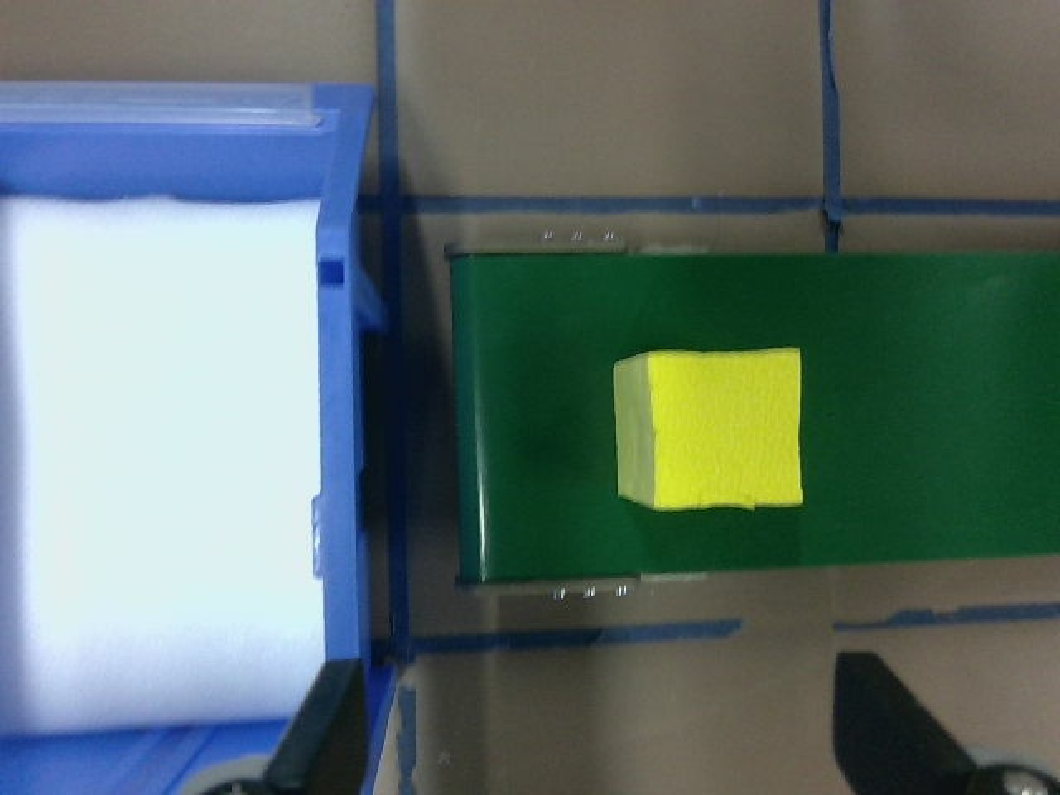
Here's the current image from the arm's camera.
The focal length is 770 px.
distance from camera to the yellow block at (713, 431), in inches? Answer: 11.8 inches
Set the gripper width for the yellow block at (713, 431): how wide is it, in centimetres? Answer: 7.7 centimetres
